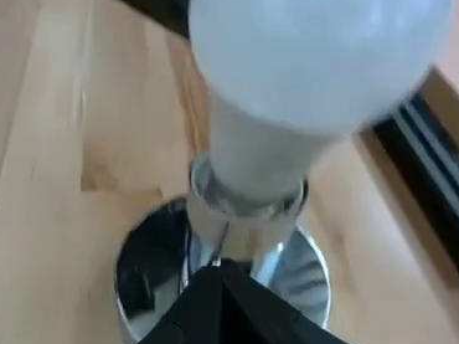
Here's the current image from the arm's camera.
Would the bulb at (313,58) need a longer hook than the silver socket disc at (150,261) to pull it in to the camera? No.
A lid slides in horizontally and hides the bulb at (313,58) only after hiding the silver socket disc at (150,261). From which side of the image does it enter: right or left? Left.
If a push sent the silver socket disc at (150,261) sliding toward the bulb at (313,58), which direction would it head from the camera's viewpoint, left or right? Right.
